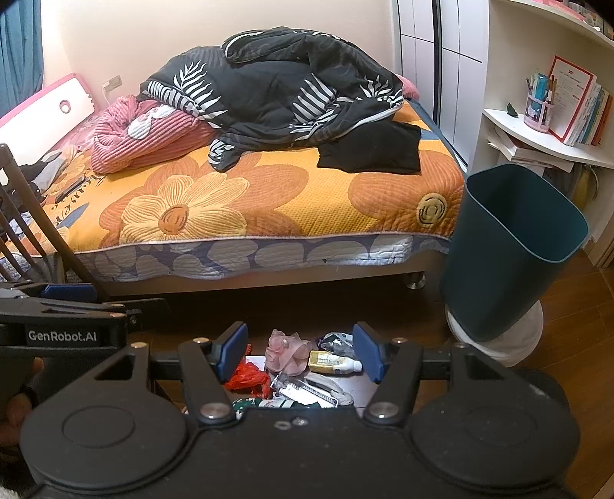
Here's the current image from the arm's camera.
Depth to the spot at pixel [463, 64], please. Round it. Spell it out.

seventy-nine centimetres

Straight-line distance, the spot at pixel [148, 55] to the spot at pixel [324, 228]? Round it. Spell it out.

one hundred eighty-five centimetres

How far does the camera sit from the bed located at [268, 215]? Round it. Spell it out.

fifty-four centimetres

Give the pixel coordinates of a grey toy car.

grey toy car not found

